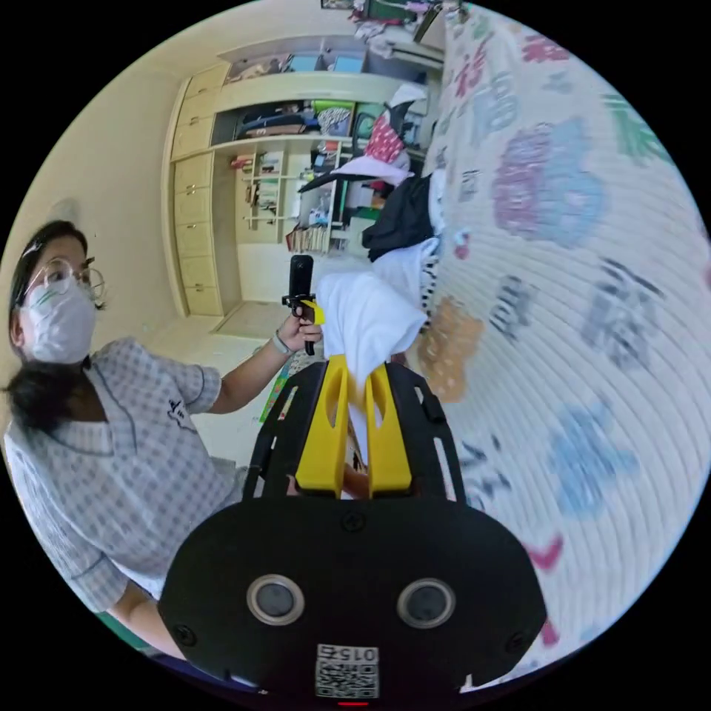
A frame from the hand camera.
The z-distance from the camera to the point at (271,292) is nine feet.
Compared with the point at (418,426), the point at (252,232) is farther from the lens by seven feet.
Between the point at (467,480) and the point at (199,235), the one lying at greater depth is the point at (199,235).
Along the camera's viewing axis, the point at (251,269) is nine feet out.
